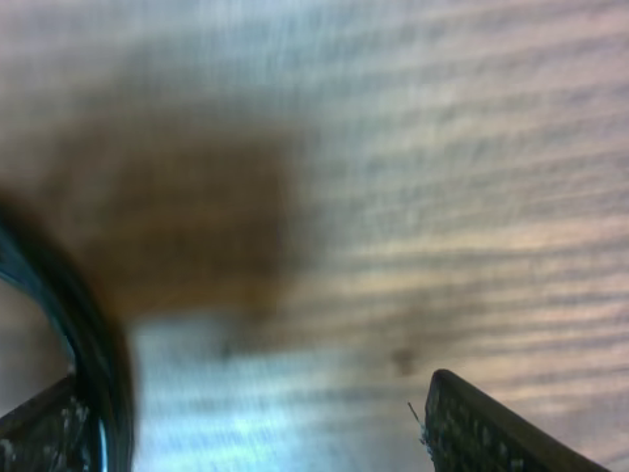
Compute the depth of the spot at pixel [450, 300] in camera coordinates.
Approx. 10.8 centimeters
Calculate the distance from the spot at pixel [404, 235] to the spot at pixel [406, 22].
Approx. 4.6 centimeters
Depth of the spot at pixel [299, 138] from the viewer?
Approx. 9.0 centimeters
